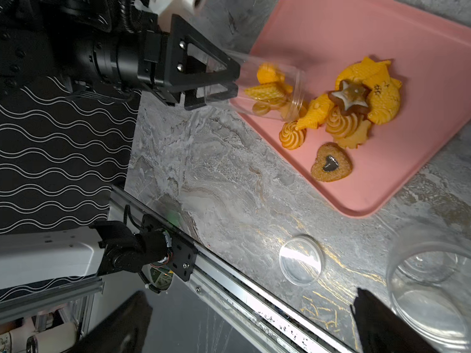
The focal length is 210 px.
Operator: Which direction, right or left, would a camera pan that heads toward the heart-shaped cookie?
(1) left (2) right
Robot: 2
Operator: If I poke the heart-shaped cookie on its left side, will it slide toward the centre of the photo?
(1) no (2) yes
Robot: 1
